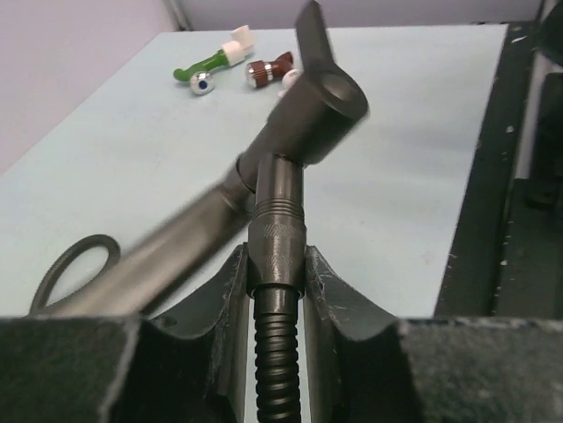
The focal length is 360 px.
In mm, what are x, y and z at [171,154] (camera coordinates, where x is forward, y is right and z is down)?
(522, -160, -82)

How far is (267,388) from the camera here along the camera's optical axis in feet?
0.353

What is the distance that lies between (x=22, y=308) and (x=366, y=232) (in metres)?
0.395

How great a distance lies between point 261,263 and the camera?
12.6 centimetres

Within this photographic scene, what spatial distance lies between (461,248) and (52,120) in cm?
71.1

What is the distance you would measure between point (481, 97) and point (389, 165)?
0.505 feet

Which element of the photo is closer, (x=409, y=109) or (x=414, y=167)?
(x=414, y=167)

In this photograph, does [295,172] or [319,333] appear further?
[295,172]

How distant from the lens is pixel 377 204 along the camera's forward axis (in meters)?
0.375

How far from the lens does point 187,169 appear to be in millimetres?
491

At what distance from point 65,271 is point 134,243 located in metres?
0.090

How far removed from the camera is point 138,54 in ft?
2.564

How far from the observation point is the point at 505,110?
42.1 centimetres

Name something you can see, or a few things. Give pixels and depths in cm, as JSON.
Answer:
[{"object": "dark-red fitting", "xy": [270, 71], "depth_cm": 55.2}, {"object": "knurled stem", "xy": [277, 238], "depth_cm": 13.0}]

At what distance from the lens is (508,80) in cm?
45.0

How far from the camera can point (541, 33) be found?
0.989 feet

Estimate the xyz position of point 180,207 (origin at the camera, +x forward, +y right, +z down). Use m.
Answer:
(0.448, -0.125, -0.005)

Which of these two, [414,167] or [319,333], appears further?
[414,167]
